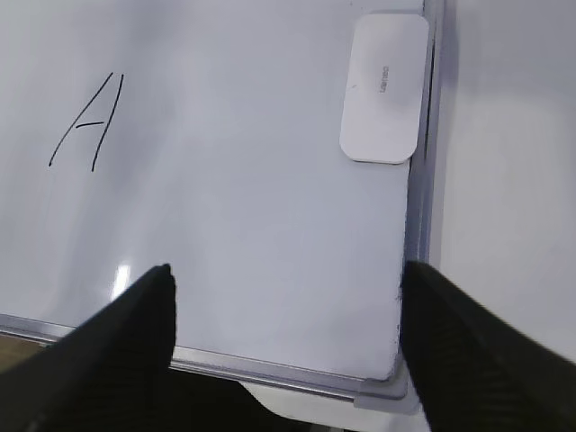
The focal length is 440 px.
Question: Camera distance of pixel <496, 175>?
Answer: I'd estimate 36.5 centimeters.

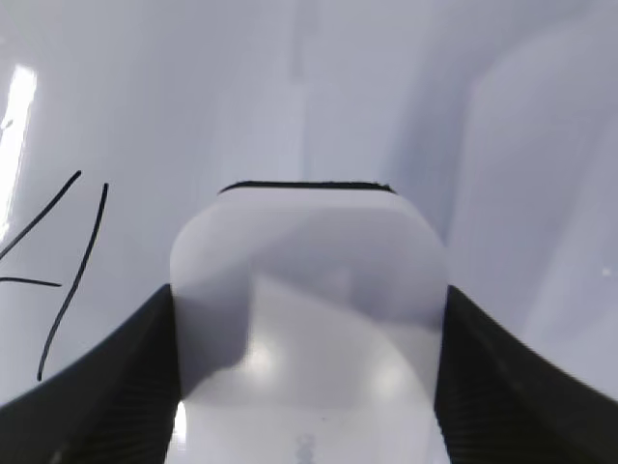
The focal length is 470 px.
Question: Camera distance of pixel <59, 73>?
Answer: I'd estimate 21.4 centimeters.

